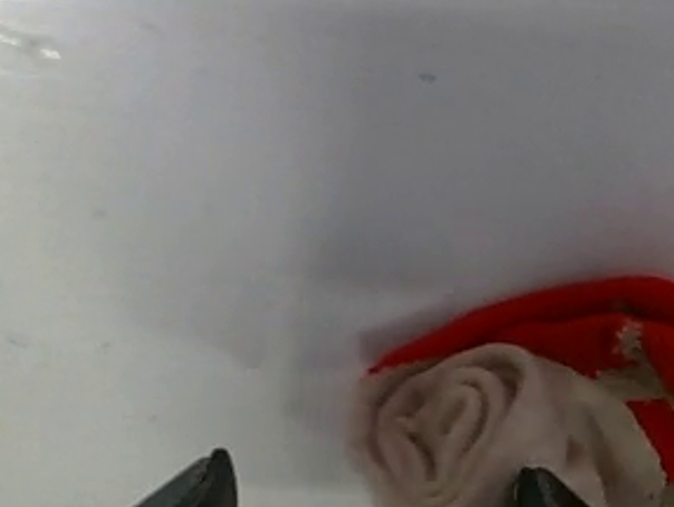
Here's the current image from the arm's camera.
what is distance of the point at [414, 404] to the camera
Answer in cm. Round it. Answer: around 16 cm
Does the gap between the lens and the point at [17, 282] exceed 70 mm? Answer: yep
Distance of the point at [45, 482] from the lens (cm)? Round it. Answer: around 19 cm
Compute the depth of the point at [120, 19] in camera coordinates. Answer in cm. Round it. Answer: around 13 cm
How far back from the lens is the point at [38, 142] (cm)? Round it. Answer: around 14 cm
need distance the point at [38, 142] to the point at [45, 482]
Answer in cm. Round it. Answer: around 8 cm
